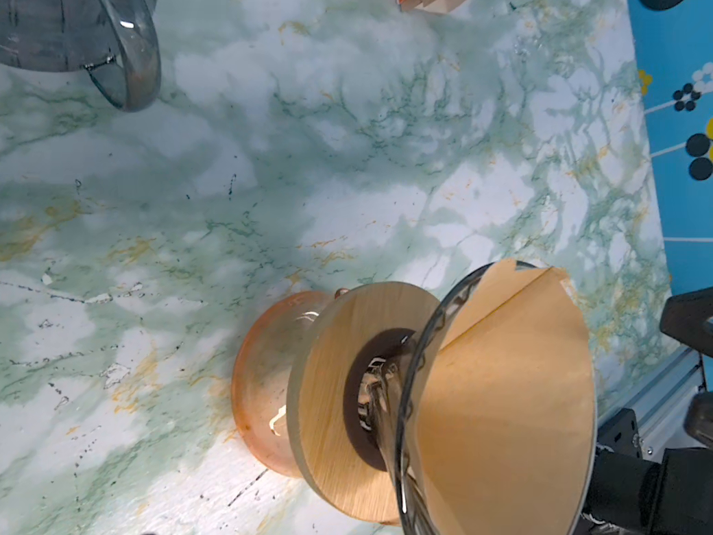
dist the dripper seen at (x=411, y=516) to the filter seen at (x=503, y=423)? The distance is about 8.1 cm.
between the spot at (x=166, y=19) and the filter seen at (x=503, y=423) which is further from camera Farther: the spot at (x=166, y=19)
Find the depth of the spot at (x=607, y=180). Estimated at 51.2 cm.
